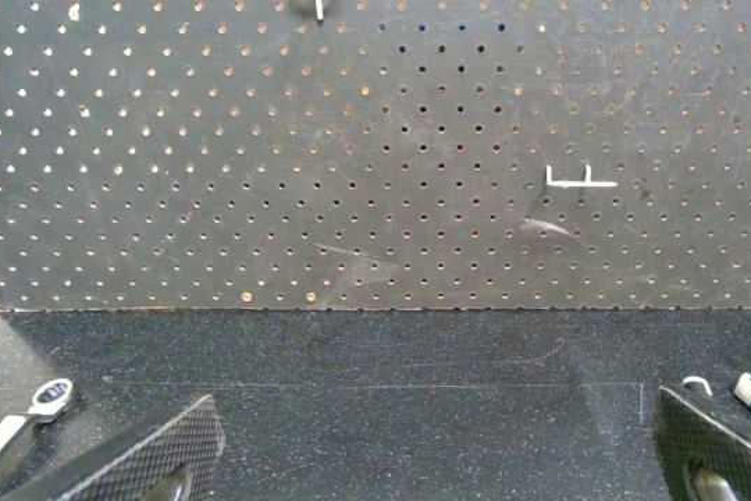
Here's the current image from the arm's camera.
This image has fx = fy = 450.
Query: If the image gets a direction arrow showing which way the gripper must move to reach the wrench located at column 53, row 397, does it point left or right?
Result: left
Query: Measuring sideways from the pegboard located at column 257, row 157, which edge of the frame, left or right, could a ruler reach only in the longest distance?
Result: right
